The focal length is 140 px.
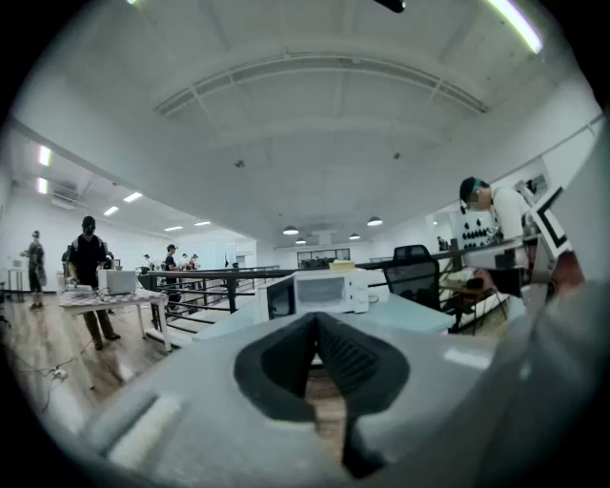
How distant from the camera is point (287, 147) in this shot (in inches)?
107.42

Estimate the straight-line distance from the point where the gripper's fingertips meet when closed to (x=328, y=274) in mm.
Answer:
751

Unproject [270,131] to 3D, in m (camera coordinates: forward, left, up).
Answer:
(2.321, 0.768, 2.119)

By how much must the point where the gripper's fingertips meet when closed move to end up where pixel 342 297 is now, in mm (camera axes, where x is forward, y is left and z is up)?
(795, -205, -319)

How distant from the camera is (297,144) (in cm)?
269.4

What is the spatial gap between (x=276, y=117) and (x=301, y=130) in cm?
52.6

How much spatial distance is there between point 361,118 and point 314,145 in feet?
3.589

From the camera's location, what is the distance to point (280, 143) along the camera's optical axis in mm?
2626

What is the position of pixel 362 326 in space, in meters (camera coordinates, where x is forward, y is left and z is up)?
(0.075, -0.031, -0.050)

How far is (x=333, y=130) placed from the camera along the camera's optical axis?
238.6 cm

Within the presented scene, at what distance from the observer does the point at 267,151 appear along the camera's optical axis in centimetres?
275.1

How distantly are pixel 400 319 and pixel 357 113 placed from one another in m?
3.061

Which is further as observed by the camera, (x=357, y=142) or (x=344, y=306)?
(x=357, y=142)

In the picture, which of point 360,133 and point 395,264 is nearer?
point 395,264

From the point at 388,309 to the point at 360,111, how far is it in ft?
9.835

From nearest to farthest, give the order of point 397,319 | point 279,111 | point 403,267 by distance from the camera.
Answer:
point 397,319, point 403,267, point 279,111

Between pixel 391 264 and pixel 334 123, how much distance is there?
8.688 ft

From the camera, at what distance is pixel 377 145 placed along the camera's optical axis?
8.561 feet

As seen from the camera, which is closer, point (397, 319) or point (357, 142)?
point (397, 319)

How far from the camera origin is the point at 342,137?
2.541 metres

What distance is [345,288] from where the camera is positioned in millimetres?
837

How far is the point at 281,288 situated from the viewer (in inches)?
25.44

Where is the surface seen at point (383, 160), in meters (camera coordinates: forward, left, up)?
(2.981, -1.752, 1.939)

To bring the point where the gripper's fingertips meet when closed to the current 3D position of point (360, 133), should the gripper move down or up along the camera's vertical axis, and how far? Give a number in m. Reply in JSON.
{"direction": "up", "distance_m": 2.208}

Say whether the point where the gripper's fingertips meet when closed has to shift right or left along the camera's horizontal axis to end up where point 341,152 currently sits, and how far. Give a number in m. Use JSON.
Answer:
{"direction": "right", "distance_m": 0.694}

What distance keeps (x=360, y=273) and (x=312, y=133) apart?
9.381 feet

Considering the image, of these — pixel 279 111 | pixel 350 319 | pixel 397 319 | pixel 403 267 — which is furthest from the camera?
pixel 279 111
